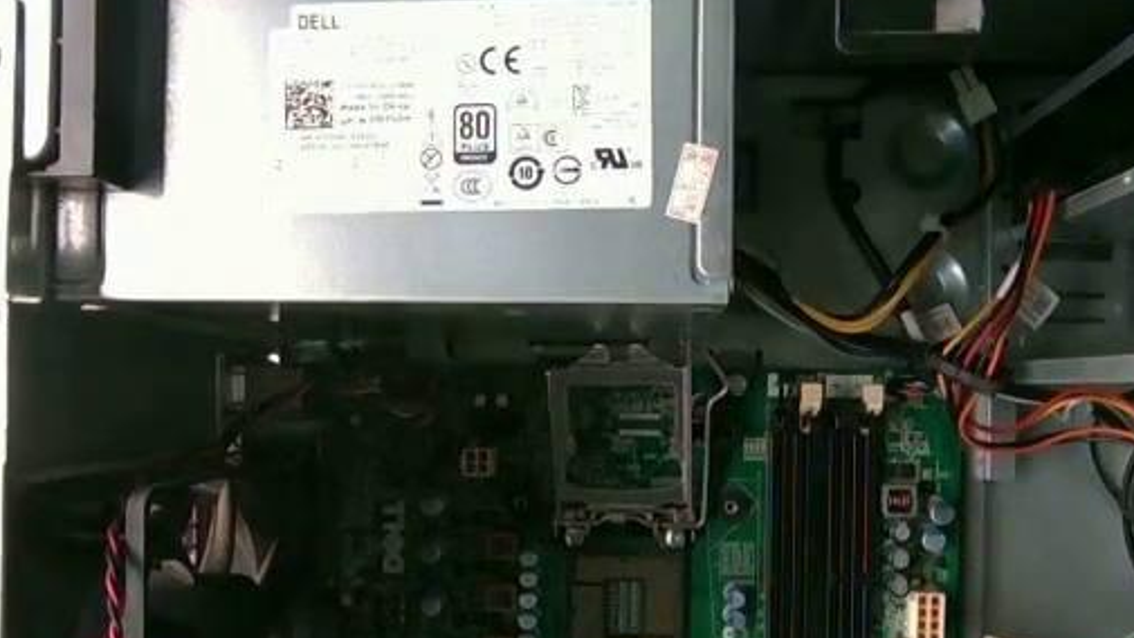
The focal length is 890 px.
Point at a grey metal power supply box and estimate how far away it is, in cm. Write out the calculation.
Pixel: (432, 104)
Edges: (164, 103), (729, 106)
Apparent span = √((729 − 164)² + (106 − 103)²) = 565 px
True span ≈ 11.5 cm
Distance from the camera = focal length × true span / apparent span = 890 × 11.5 / 565 = 18.1 cm
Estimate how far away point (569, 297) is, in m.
0.177
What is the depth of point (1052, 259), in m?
0.314
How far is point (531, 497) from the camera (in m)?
0.317
